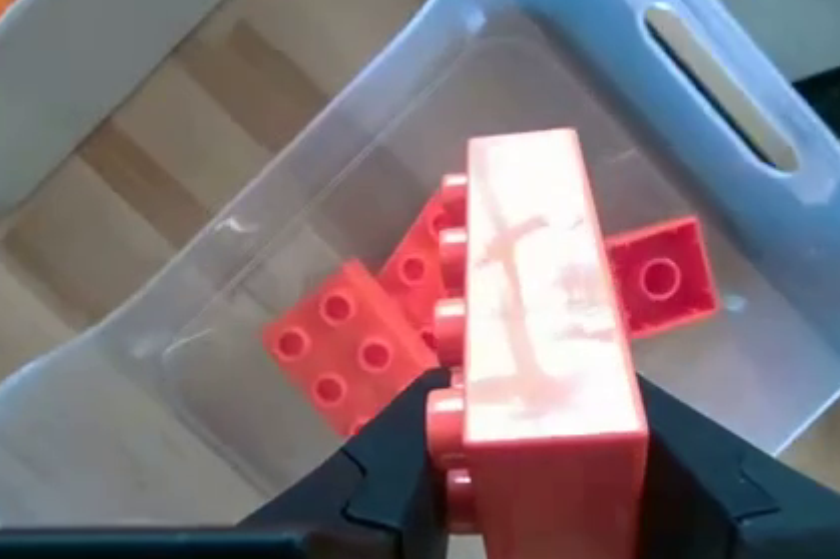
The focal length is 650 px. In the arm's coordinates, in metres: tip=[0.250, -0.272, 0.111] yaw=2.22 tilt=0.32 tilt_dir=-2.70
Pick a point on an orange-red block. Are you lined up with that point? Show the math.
Orange-red block: pixel (528, 323)
Spot straight below the gripper: (530, 395)
Offset right in the image ≈ -0.004 m
Offset up in the image ≈ 0.015 m
Image right, in the arm's axes = (cos(yaw), sin(yaw)) = (cos(2.22), sin(2.22)) = (-0.605, 0.797)
Image up, in the arm's axes = (-sin(yaw), cos(yaw)) = (-0.797, -0.605)
Move = offset right · image right + offset up · image up = -0.004 · (-0.605, 0.797) + 0.015 · (-0.797, -0.605) = (-0.010, -0.012) m
New position = tip + move = (0.250, -0.272) + (-0.010, -0.012) = (0.240, -0.284) m
Length of the move = √((-0.010)² + (-0.012)²) = 0.016 m
Lined up (within 0.02 m)? 0.016 < 0.02, so yes
